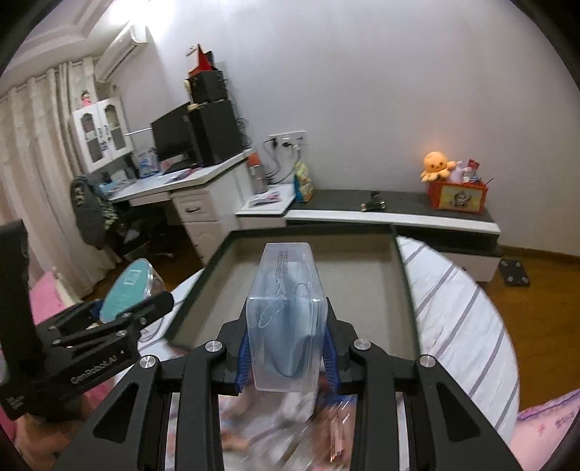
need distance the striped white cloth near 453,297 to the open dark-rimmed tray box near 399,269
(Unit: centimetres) About 9.6 centimetres
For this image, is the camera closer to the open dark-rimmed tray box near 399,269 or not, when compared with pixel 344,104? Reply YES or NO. YES
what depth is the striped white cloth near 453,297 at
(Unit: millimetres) About 239 millimetres
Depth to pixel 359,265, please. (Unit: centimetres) About 33.5 centimetres
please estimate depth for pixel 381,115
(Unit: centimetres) About 98.2 centimetres
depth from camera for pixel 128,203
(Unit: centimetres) About 144.6 centimetres
